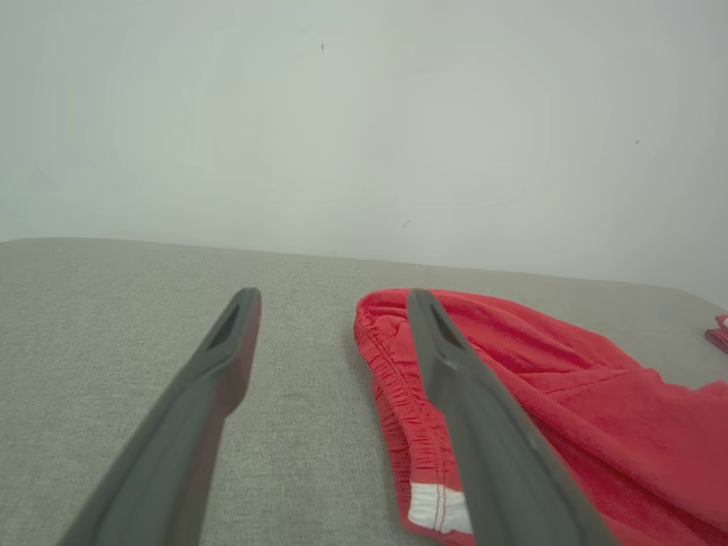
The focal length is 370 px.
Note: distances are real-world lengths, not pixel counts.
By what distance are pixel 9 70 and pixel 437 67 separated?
0.605m

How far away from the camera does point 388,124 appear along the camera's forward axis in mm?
597

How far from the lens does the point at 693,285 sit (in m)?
0.900

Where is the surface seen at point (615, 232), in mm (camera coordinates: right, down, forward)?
(500, -81, 786)

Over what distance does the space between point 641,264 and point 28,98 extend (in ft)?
3.767

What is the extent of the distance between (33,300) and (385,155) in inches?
20.09

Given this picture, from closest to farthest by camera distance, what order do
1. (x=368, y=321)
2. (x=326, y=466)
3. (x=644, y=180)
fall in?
1. (x=326, y=466)
2. (x=368, y=321)
3. (x=644, y=180)

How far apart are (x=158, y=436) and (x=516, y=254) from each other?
77.8 centimetres

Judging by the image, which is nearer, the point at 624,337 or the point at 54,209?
the point at 624,337

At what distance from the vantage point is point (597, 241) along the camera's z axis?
2.580ft

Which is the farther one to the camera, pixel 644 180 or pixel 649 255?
pixel 649 255

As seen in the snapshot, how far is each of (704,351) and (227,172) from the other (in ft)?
2.122

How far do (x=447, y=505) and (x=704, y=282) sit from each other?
3.444 feet

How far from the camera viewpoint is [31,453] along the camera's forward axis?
171mm

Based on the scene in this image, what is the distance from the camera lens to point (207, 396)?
6.8cm

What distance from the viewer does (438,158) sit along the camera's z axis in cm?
64.0

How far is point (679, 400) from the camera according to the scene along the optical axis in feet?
0.787

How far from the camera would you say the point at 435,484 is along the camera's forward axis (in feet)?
0.584

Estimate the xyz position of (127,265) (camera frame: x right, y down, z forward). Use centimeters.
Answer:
(-24.2, -0.8, 35.2)

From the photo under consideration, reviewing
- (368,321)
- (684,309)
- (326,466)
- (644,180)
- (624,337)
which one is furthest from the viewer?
(644,180)

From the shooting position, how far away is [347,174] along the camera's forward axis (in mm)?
616

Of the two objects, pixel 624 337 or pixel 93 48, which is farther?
pixel 93 48

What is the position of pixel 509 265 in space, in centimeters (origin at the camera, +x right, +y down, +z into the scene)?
(28.7, -1.4, 76.7)
